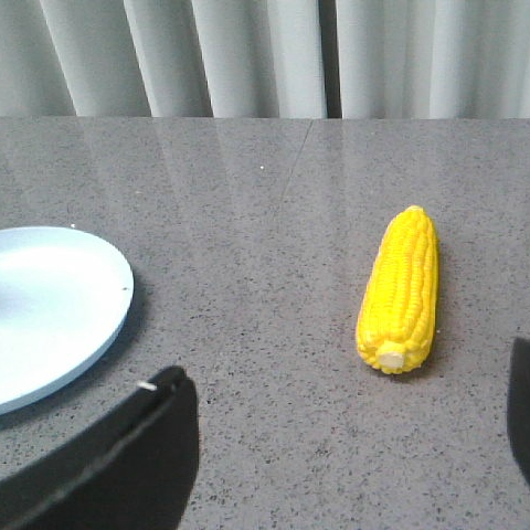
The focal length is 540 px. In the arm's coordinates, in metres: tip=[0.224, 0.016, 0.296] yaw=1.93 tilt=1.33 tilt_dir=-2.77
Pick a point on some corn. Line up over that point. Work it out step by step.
Corn: pixel (396, 315)
Going straight down, the gripper lands: below the picture
Offset right in the picture ≈ 0.018 m
Offset up in the picture ≈ 0.180 m
Picture right, in the arm's axes = (cos(yaw), sin(yaw)) = (cos(1.93), sin(1.93)) = (-0.352, 0.936)
Picture up, in the arm's axes = (-sin(yaw), cos(yaw)) = (-0.936, -0.352)
Move = offset right × picture right + offset up × picture up = 0.018 × (-0.352, 0.936) + 0.180 × (-0.936, -0.352) = (-0.175, -0.047) m
Target = tip + move = (0.224, 0.016) + (-0.175, -0.047) = (0.049, -0.031) m
Distance to move = √((-0.175)² + (-0.047)²) = 0.181 m
Lined up to begin with (within 0.02 m)? 0.181 ≥ 0.02, so no
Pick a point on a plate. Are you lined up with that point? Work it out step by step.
Plate: pixel (63, 281)
Going straight down, the gripper lands: below the picture
Offset right in the picture ≈ -0.249 m
Offset up in the picture ≈ 0.282 m
Picture right, in the arm's axes = (cos(yaw), sin(yaw)) = (cos(1.93), sin(1.93)) = (-0.352, 0.936)
Picture up, in the arm's axes = (-sin(yaw), cos(yaw)) = (-0.936, -0.352)
Move = offset right × picture right + offset up × picture up = -0.249 × (-0.352, 0.936) + 0.282 × (-0.936, -0.352) = (-0.176, -0.332) m
Target = tip + move = (0.224, 0.016) + (-0.176, -0.332) = (0.048, -0.316) m
Distance to move = √((-0.176)² + (-0.332)²) = 0.376 m
Lined up (within 0.02 m)? 0.376 ≥ 0.02, so no
